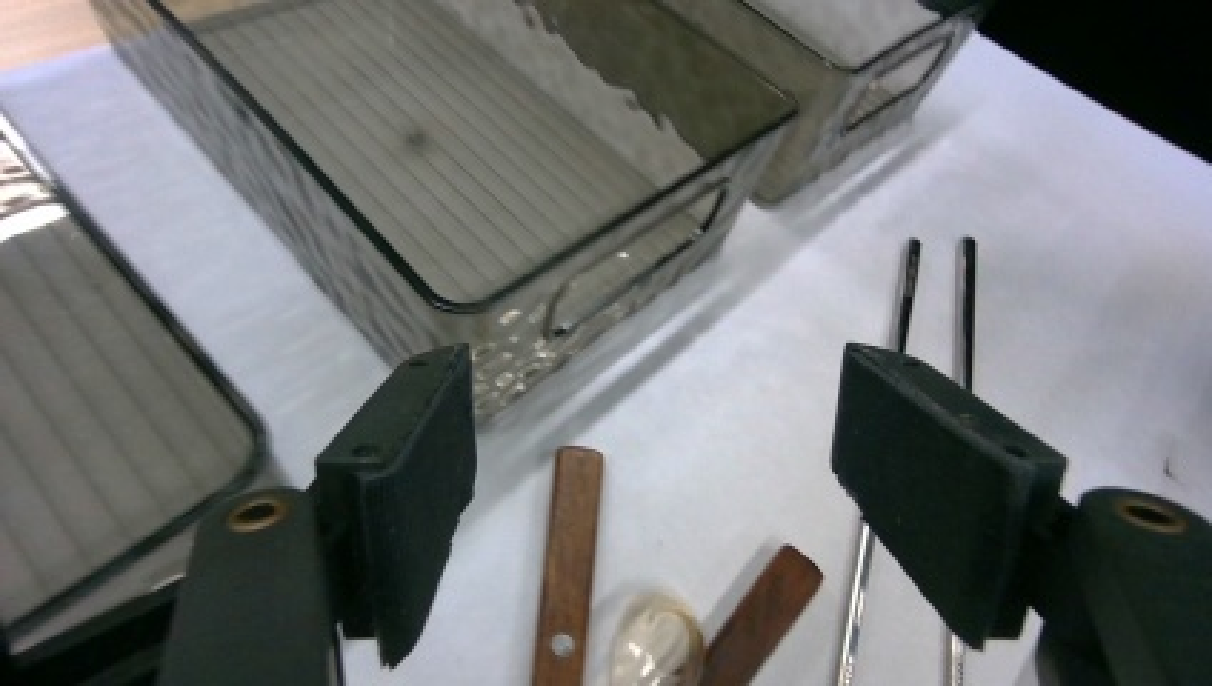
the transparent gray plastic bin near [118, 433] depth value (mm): 189
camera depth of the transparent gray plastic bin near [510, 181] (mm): 276
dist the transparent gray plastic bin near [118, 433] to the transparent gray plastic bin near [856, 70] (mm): 285
